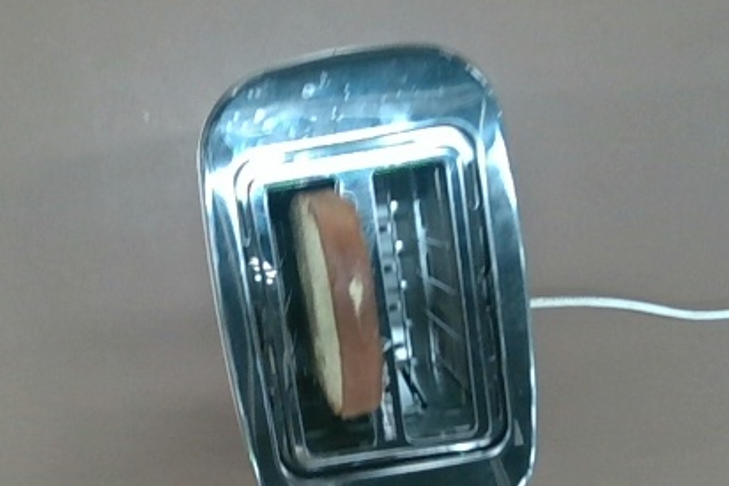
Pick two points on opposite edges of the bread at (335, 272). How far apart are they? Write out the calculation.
Real span ≈ 10.2 cm
Edges: (322, 191), (359, 414)
Span in the image = √((359 − 322)² + (414 − 191)²) = 226 px
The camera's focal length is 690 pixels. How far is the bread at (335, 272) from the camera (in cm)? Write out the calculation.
Depth = focal length × real span ÷ span in the image = 690 × 10.2 ÷ 226 = 31.1 cm
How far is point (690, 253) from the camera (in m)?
0.510
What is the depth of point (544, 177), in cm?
50.5
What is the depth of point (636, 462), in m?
0.536
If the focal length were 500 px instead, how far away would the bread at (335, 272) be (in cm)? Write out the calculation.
Depth = focal length × real span ÷ span in the image = 500 × 10.2 ÷ 226 = 22.6 cm
